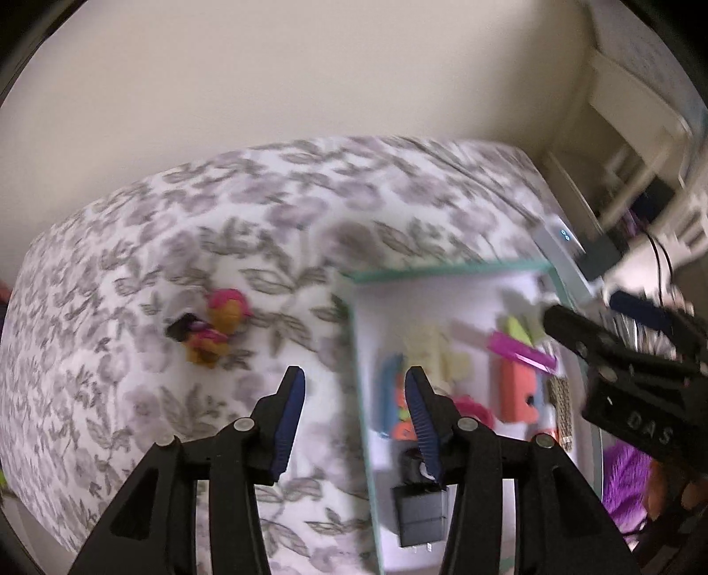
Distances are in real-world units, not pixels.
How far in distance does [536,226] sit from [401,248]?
203 millimetres

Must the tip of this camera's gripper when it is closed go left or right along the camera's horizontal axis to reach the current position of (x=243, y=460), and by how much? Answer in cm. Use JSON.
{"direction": "left", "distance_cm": 2.7}

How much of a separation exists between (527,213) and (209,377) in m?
0.43

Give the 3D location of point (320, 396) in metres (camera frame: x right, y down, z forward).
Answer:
(-0.027, 0.078, 0.218)

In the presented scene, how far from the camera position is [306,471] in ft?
0.63

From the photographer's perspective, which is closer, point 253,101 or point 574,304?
point 574,304

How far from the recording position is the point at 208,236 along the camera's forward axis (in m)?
0.28

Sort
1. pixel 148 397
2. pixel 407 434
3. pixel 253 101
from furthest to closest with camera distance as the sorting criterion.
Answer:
pixel 253 101 → pixel 148 397 → pixel 407 434

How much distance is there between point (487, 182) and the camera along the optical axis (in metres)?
0.32

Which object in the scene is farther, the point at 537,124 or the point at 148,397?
the point at 537,124

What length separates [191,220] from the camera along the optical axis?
29.4 centimetres

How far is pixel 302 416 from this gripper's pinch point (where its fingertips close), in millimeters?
108

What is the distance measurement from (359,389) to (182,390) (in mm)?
171

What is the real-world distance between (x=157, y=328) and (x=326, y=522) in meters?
0.25

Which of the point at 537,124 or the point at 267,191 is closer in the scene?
the point at 267,191

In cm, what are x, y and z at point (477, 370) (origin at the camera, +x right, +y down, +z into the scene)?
(11.1, 5.9, 22.0)

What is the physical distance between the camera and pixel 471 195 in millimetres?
311

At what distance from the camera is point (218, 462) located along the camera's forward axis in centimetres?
5.3

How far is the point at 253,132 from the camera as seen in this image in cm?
33.6

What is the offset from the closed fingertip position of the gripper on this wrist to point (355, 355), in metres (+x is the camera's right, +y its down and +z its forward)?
(0.002, 0.009, 0.100)

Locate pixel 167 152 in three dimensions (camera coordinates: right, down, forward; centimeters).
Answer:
(-31.2, -25.5, 32.4)

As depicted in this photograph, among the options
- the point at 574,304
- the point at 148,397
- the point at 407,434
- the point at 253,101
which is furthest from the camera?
the point at 253,101

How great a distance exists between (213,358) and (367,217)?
0.21 metres

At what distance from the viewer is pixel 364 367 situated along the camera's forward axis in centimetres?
22.4

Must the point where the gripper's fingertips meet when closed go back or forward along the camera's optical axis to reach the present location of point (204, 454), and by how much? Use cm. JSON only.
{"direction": "back", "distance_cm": 7.2}

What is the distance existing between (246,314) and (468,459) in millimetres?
229

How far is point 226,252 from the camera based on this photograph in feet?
0.90
